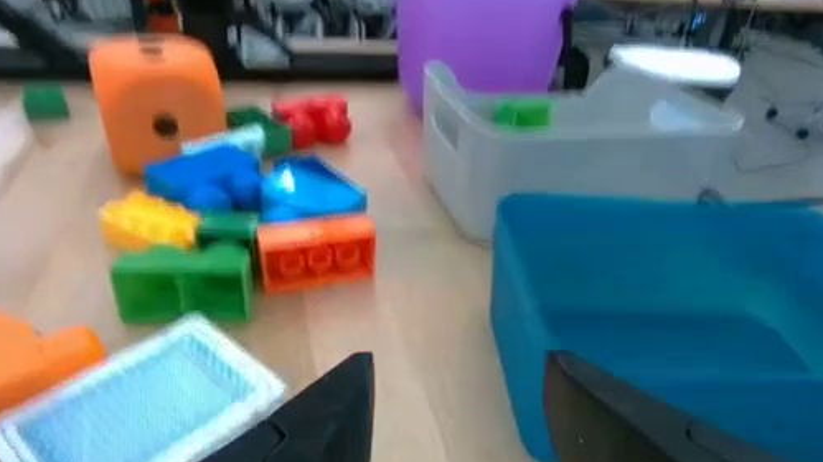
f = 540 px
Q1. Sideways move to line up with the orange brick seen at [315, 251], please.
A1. Left by 6 cm.

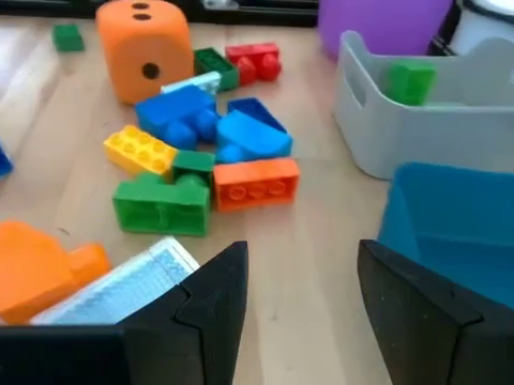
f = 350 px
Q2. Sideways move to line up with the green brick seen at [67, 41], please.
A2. Left by 25 cm.

